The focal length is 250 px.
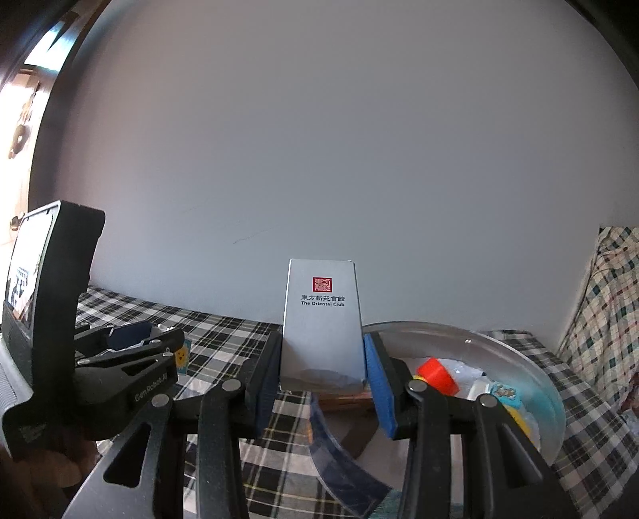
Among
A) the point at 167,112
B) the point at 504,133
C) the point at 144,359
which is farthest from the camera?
the point at 167,112

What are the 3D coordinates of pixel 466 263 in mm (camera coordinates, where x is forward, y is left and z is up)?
(379, -253, 21)

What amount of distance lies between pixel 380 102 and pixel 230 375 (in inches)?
18.00

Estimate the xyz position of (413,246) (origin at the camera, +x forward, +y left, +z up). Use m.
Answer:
(0.379, -0.150, 0.046)

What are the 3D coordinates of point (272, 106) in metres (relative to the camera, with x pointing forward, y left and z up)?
(0.335, 0.082, 0.283)

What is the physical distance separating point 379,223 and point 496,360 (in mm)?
270

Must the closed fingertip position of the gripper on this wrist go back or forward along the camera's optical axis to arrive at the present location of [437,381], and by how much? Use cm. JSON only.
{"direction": "forward", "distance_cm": 8.2}

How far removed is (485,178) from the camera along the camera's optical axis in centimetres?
33.6

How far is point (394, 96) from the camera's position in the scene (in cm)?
31.3

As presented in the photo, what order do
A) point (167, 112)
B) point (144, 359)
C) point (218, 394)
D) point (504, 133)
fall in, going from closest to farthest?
point (218, 394) → point (144, 359) → point (504, 133) → point (167, 112)

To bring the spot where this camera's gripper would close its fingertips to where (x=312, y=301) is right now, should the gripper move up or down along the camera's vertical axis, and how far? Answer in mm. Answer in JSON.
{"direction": "up", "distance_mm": 23}

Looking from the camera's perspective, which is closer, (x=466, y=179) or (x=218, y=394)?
(x=218, y=394)

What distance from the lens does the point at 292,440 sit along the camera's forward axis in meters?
0.19

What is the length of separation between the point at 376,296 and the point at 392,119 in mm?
297

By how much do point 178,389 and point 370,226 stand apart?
0.35 metres

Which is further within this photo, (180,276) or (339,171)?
(180,276)

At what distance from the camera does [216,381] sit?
0.26 m

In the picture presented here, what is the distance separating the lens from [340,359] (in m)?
0.10

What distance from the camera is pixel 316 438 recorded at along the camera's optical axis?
148 millimetres

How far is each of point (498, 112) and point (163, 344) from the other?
1.914ft

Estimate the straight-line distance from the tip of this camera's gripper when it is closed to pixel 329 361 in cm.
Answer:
2.5

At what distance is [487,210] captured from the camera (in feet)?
1.15

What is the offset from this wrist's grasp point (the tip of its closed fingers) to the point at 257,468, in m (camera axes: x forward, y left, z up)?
(0.023, 0.055, -0.124)

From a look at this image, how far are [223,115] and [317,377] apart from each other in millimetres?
446

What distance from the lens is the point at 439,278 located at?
1.275 feet

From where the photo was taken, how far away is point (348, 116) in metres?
0.33
